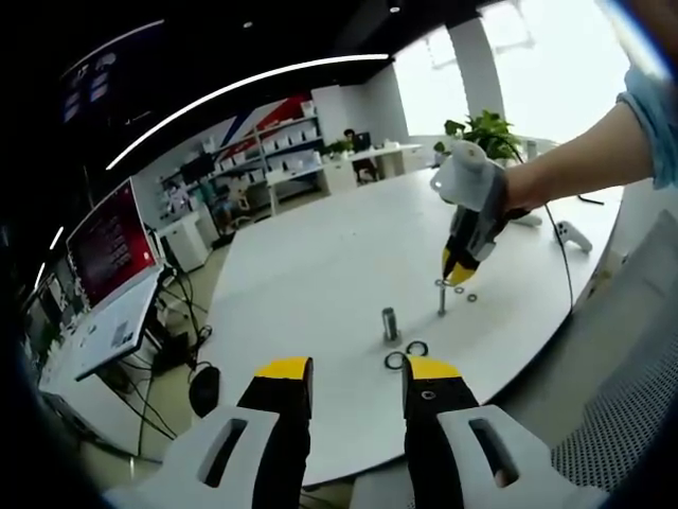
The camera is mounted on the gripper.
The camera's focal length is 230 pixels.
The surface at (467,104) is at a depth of 211 centimeters.
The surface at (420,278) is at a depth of 46 centimeters.
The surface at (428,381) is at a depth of 8 centimeters.
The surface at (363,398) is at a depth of 27 centimeters.
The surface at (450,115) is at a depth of 254 centimeters.
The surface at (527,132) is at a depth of 151 centimeters.
